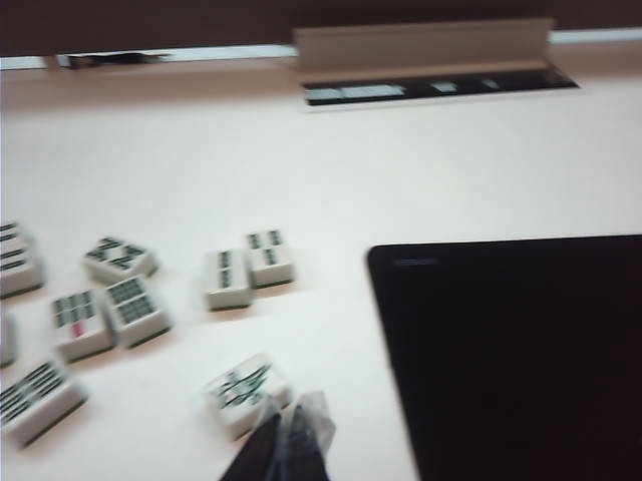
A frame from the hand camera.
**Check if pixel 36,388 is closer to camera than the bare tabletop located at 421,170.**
Yes

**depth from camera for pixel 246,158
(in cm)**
Close to 49.5 centimetres.

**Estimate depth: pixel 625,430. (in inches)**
The depth is 11.2 inches.

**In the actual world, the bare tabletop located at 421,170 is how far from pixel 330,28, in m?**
approx 0.264 metres

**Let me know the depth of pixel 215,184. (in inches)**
Roughly 18.2 inches.

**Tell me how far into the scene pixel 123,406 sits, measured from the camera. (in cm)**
It's 29.2 centimetres away.

